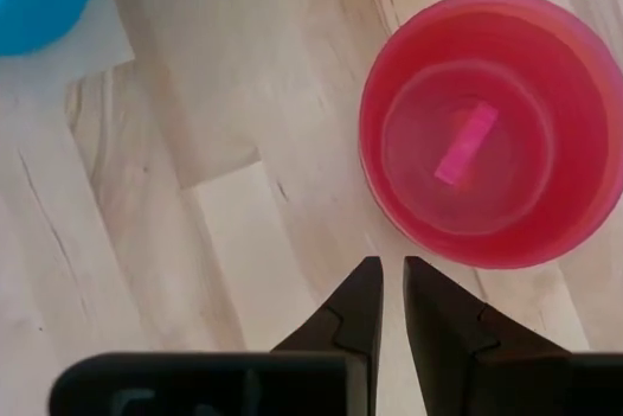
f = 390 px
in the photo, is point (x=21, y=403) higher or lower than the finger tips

Lower

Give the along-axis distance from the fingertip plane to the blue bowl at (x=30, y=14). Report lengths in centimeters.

About 13.8 cm

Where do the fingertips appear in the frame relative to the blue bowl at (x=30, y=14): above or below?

Below

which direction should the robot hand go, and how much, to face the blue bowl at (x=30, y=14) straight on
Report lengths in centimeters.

19.4 cm left, 8.1 cm up

